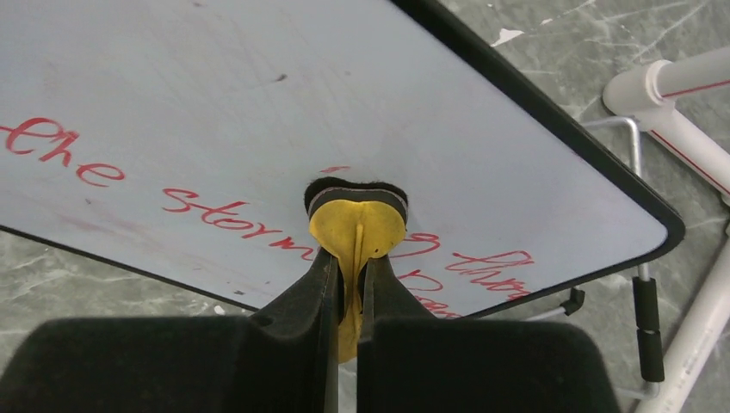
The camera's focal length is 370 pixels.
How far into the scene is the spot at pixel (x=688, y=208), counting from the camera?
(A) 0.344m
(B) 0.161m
(A) 0.344m

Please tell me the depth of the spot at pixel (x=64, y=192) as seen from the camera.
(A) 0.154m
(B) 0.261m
(A) 0.154m

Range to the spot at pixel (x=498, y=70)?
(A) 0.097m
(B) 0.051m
(A) 0.097m

